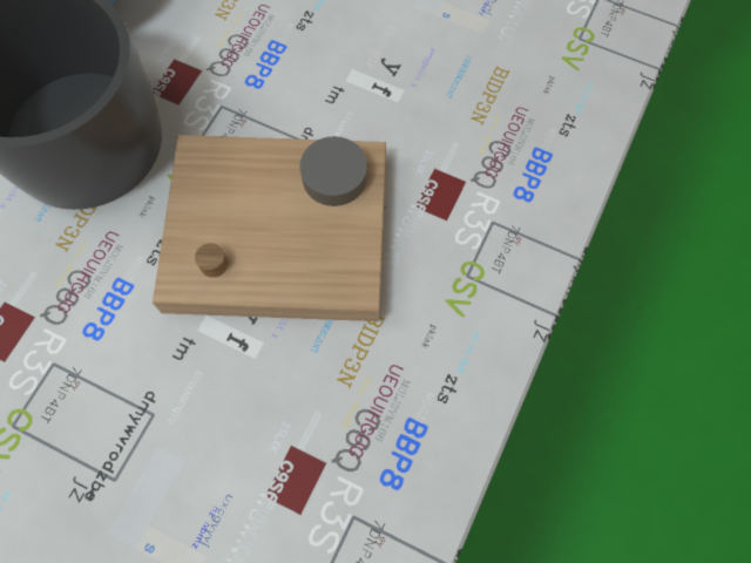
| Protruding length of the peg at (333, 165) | 1.3 centimeters |
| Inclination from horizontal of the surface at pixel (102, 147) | 89° |
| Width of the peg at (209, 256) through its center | 1.5 centimeters |
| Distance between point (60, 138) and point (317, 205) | 13.0 centimeters |
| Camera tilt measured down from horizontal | 69° |
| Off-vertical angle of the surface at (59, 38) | 3° |
